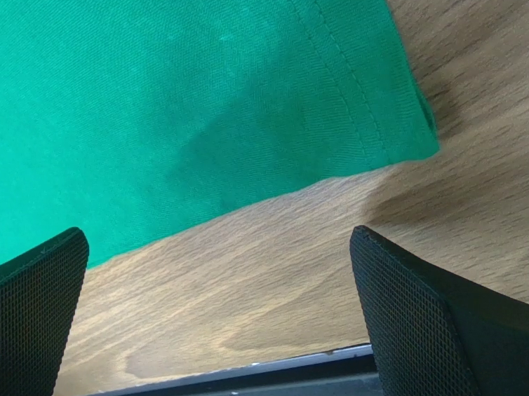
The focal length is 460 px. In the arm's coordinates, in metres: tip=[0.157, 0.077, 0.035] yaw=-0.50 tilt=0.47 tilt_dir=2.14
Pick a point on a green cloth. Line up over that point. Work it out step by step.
Green cloth: at (102, 78)
Spot straight below the gripper: (249, 192)
Offset right in the image ≈ -0.057 m
Offset up in the image ≈ 0.036 m
Image right, in the arm's axes = (cos(yaw), sin(yaw)) = (cos(-0.50), sin(-0.50)) = (0.878, -0.479)
Image up, in the arm's axes = (-sin(yaw), cos(yaw)) = (0.479, 0.878)
Move = offset right · image right + offset up · image up = -0.057 · (0.878, -0.479) + 0.036 · (0.479, 0.878) = (-0.033, 0.059) m
Goal = tip + move = (0.157, 0.077) + (-0.033, 0.059) = (0.124, 0.136) m
Distance to move = √((-0.033)² + 0.059²) = 0.068 m
Lined up to begin with (within 0.02 m)? 0.068 ≥ 0.02, so no
